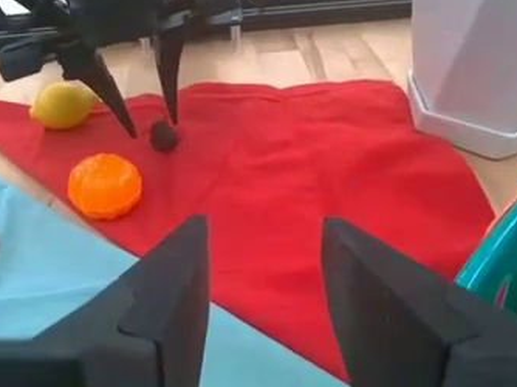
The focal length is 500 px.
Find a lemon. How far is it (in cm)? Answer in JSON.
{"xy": [65, 101], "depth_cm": 44.8}
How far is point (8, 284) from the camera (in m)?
0.328
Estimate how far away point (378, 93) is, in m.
0.471
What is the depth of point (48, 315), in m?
0.307
